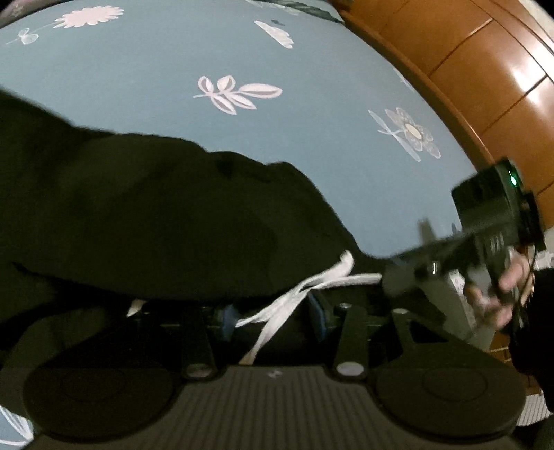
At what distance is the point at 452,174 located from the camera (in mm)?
466

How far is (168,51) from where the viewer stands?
268 millimetres

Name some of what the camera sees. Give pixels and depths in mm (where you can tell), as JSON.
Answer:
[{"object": "white drawstring", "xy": [286, 304]}, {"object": "blue flowered bedsheet", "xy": [242, 48], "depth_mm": 338}, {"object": "black garment", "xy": [139, 208]}]

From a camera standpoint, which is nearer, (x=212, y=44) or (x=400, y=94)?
(x=212, y=44)

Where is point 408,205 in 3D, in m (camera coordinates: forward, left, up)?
(0.318, -0.181, 0.038)

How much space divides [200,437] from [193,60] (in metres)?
0.374

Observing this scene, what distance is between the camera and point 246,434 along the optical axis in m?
0.039

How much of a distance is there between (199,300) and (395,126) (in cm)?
48.0

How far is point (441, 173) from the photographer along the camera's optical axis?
1.432 feet

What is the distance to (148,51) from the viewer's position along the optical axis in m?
0.255

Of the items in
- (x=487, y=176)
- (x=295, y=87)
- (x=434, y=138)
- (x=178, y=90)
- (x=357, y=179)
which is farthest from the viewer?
(x=434, y=138)

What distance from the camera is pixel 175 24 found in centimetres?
31.3

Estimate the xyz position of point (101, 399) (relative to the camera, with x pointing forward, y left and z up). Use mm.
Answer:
(40, 40, -38)

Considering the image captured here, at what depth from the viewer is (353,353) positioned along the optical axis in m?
0.066

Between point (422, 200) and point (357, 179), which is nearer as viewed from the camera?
point (357, 179)

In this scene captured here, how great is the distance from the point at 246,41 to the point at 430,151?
426 mm

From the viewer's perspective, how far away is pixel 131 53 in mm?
241

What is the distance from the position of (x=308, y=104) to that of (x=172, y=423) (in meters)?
0.366
